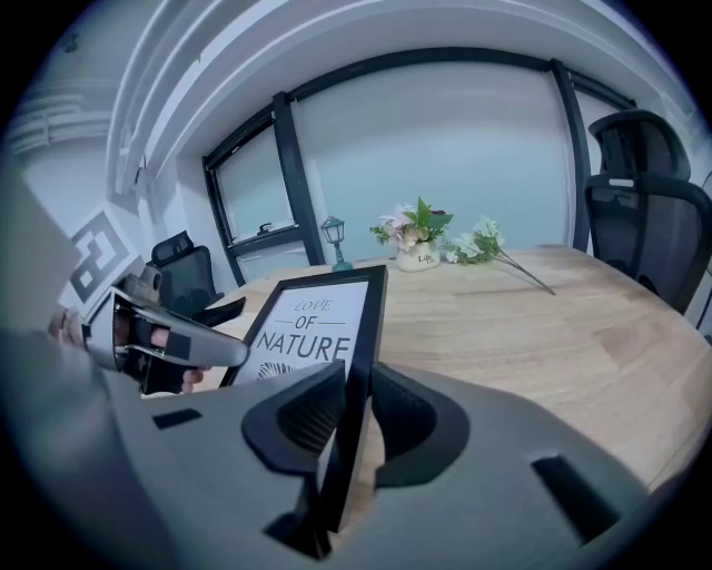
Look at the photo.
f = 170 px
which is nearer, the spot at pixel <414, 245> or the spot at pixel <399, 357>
spot at pixel <399, 357>
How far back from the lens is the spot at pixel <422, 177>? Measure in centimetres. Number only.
75
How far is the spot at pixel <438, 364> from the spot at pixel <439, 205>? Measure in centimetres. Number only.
84
